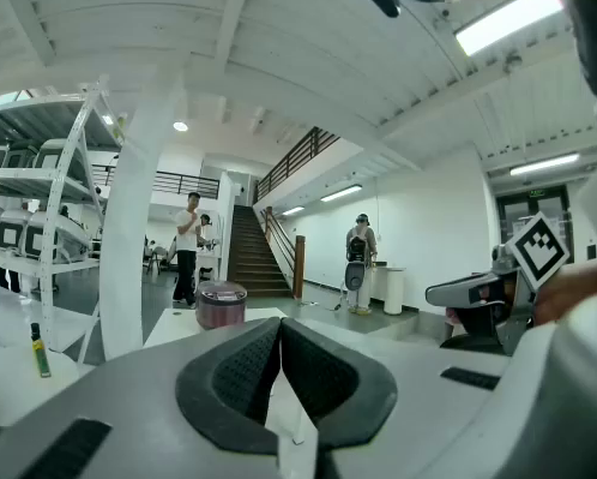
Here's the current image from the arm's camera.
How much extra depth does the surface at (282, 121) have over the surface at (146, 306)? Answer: 4.18 m.
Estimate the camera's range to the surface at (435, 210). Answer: 2.58 m.
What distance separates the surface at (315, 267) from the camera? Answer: 5.14 m.
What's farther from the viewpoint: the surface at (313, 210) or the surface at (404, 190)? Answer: The surface at (313, 210).
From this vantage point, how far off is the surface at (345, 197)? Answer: 4.42 m.
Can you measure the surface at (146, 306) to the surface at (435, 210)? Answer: 4.65 m.
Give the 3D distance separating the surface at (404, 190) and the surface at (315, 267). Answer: 3.04 m.
